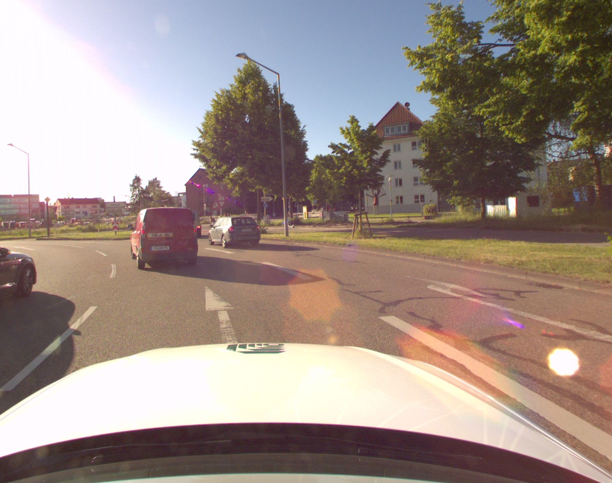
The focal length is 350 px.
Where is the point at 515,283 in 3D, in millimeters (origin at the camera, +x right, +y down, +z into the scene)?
(3912, 751, 7575)

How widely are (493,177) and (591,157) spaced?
14.4 feet

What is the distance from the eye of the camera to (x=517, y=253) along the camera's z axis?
10.5 meters

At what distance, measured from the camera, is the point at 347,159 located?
1717cm

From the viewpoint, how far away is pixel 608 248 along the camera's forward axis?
30.2ft

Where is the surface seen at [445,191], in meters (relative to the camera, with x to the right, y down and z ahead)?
(8.33, -3.09, 22.99)

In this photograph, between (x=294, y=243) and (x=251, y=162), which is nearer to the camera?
(x=294, y=243)

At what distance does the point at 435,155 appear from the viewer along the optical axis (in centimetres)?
2102

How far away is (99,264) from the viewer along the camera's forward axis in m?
10.7

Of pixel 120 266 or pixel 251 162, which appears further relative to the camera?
pixel 251 162

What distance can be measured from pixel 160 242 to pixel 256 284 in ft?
11.1

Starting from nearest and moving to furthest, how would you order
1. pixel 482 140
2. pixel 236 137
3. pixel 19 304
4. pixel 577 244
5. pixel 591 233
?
pixel 19 304 → pixel 577 244 → pixel 591 233 → pixel 482 140 → pixel 236 137

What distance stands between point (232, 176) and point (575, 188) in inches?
879

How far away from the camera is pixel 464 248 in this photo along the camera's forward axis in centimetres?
1190

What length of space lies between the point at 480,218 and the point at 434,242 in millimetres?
9363

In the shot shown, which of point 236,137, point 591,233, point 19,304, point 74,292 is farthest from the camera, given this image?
point 236,137

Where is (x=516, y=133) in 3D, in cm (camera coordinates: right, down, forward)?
(535, -281, 992)

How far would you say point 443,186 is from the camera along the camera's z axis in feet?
74.3

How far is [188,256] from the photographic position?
31.1 ft

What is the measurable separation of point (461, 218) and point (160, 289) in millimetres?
20098

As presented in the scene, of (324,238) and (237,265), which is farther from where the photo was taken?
(324,238)

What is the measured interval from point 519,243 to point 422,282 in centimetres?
672

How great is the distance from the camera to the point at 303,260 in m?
10.7
